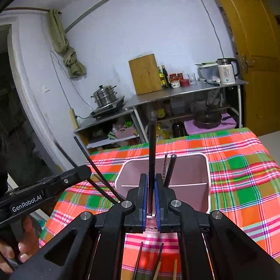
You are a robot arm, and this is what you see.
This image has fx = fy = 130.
Next, the distance between the spot at (192, 84) and the spot at (247, 174). I need it in cm.
=> approx 122.7 cm
How far is the spot at (151, 38) from the spot at (86, 102), in cm?
=> Estimated: 116.7 cm.
Give me the depth of the spot at (164, 221). I need it in cm.
=> It's roughly 6.5 cm from the lens.
Which is closer: the spot at (214, 134), the spot at (151, 38)?
=> The closer one is the spot at (214, 134).
For this image, is the spot at (86, 102) less than 400 cm away from the camera? Reply YES or NO.
=> YES
Camera-to-spot at (192, 84) range, in cm?
=> It's roughly 122.6 cm from the lens.
